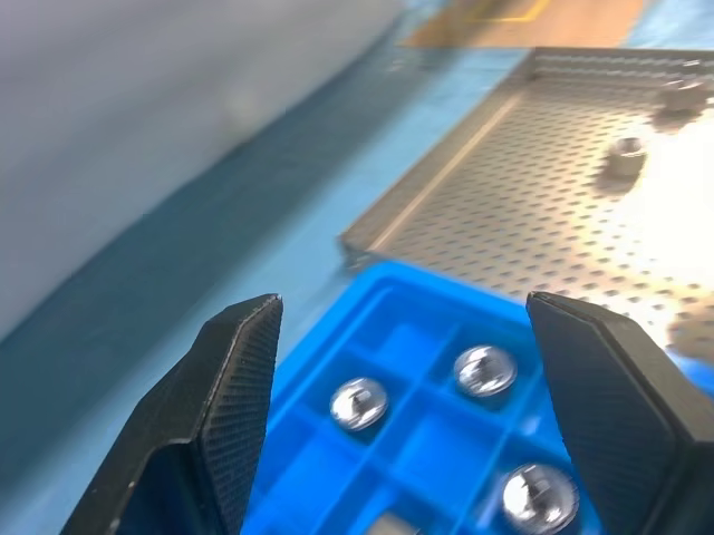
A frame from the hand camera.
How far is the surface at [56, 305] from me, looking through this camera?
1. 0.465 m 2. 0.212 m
1. 0.465 m
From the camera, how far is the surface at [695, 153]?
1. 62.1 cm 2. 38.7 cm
2. 38.7 cm
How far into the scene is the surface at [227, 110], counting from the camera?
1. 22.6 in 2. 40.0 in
1. 22.6 in
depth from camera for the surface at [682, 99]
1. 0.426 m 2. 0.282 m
1. 0.426 m
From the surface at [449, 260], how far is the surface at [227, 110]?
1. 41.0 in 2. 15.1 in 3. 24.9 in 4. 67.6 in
2. 15.1 in
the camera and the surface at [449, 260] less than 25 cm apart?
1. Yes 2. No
2. No
